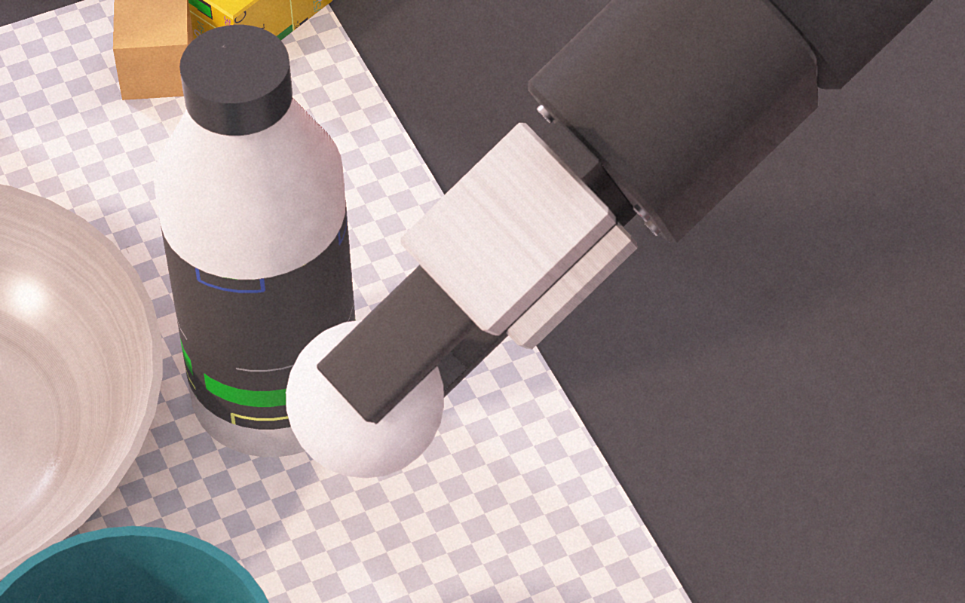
**I'd like the distance from the camera to the bottle seen at x=250, y=235. I need it in cm.**
67.7cm

**Is point x=41, y=23 nearer to the camera than point x=282, y=390, or the other way round?**
point x=282, y=390

**Which is the far one, point x=273, y=367 or point x=439, y=81?**
point x=439, y=81

